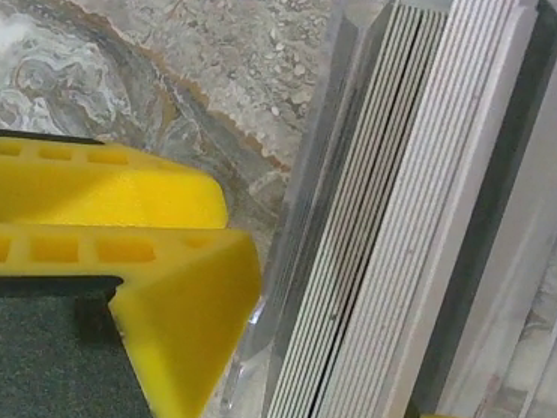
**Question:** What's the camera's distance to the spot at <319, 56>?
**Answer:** Looks like 16.3 cm.

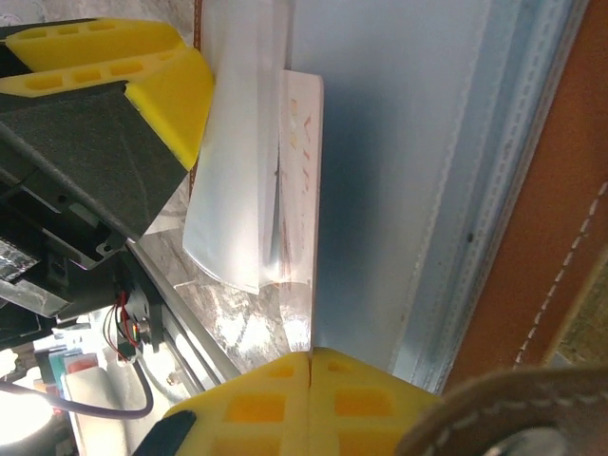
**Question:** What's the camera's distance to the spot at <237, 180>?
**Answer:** Looks like 13.1 cm.

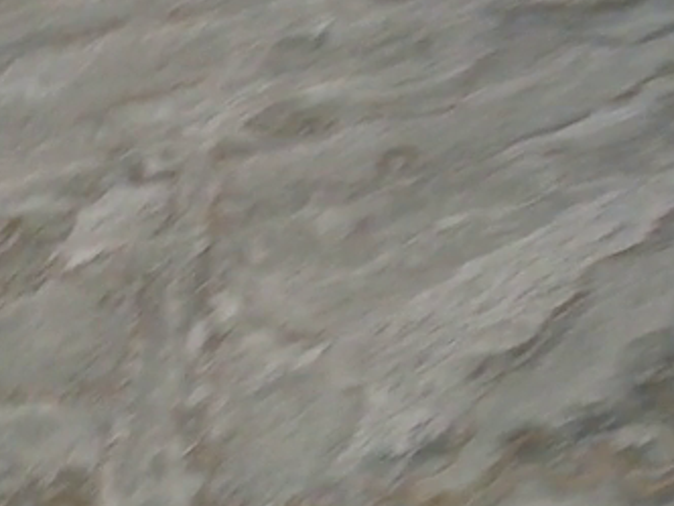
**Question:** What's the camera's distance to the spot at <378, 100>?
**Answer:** Looks like 33.6 cm.

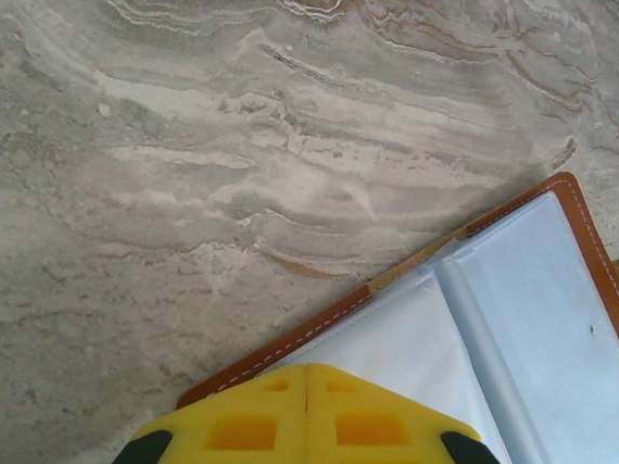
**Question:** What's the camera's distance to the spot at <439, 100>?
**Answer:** Looks like 14.6 cm.

